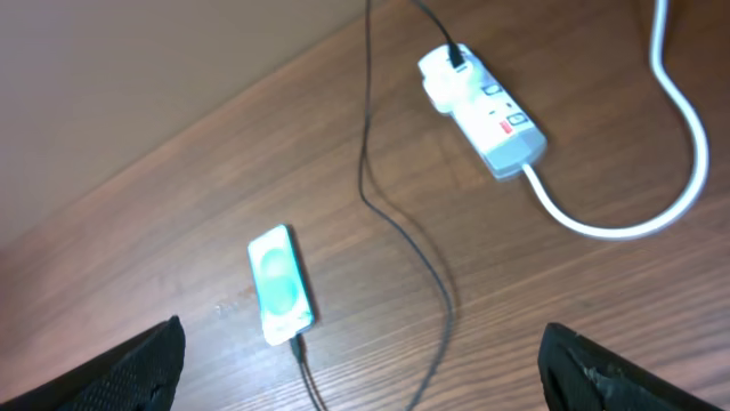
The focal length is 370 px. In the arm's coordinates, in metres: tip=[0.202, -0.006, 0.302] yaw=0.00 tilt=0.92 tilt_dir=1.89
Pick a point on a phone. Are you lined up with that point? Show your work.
Phone: at (288, 313)
Where the gripper would land if lowered vertically: (484, 364)
Offset right in the picture ≈ -0.227 m
Offset up in the picture ≈ 0.060 m
Picture right, in the arm's axes = (cos(yaw), sin(yaw)) = (cos(0.00), sin(0.00)) = (1.000, 0.000)
Picture up, in the arm's axes = (-sin(yaw), cos(yaw)) = (0.000, 1.000)
Move = offset right × picture right + offset up × picture up = -0.227 × (1.000, 0.000) + 0.060 × (0.000, 1.000) = (-0.227, 0.060) m
New position = tip + move = (0.202, -0.006) + (-0.227, 0.060) = (-0.025, 0.054) m
Length of the move = √((-0.227)² + 0.060²) = 0.235 m
Lined up (within 0.02 m)? 0.235 ≥ 0.02, so no
